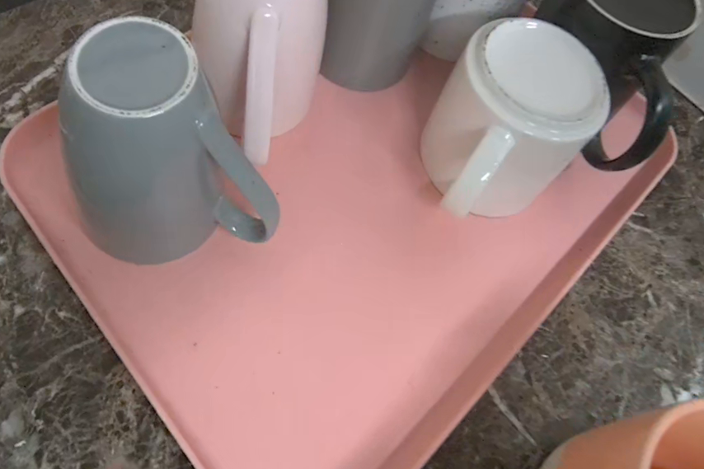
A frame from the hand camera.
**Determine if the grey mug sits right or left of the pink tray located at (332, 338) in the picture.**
left

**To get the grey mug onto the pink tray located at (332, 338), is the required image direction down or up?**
down

